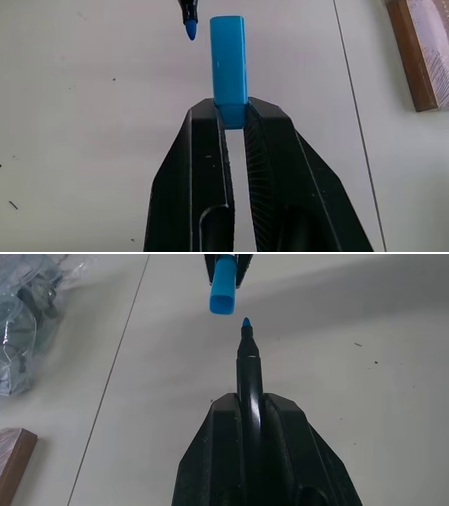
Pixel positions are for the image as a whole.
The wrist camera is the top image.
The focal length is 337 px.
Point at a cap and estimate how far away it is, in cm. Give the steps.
Pixel: (228, 70)
Edge pixels: (227, 15), (232, 129)
Size in the image = √((232 − 227)² + (129 − 15)²) = 114 px
Real size ≈ 3.5 cm
Distance = focal length × real size ÷ size in the image = 337 × 3.5 ÷ 114 = 10.3 cm
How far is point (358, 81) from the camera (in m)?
0.26
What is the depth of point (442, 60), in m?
0.28
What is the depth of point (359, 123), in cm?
25.3
